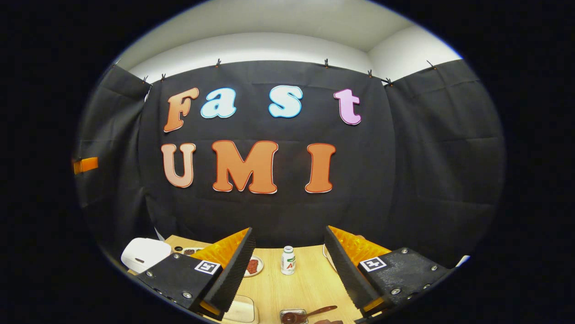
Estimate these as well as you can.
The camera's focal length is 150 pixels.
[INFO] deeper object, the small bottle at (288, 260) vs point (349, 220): point (349, 220)
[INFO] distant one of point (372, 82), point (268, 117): point (372, 82)
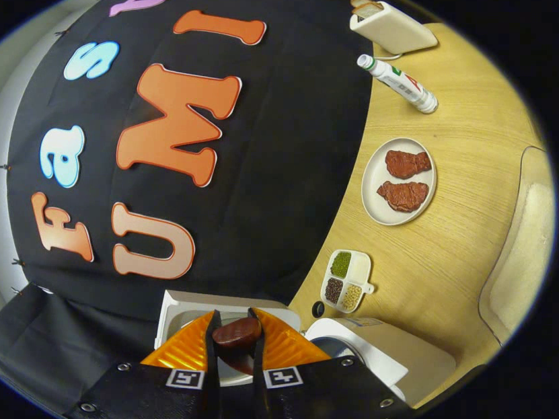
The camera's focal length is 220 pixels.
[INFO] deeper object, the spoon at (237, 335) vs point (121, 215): point (121, 215)
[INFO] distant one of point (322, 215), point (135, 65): point (322, 215)
